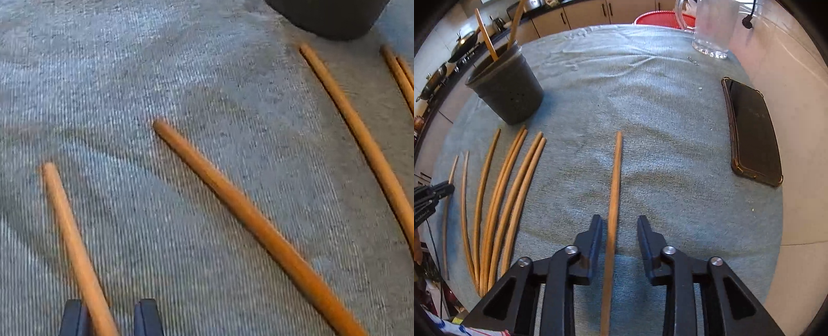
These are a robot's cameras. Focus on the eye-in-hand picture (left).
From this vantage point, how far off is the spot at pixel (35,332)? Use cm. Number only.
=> 11.1
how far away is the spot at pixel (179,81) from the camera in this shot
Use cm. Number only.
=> 16.7
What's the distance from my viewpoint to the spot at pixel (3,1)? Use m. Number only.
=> 0.175
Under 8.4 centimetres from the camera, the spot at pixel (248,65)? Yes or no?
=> no
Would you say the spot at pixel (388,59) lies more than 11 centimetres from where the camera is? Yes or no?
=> yes
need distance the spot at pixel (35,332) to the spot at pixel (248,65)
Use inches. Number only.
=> 5.6
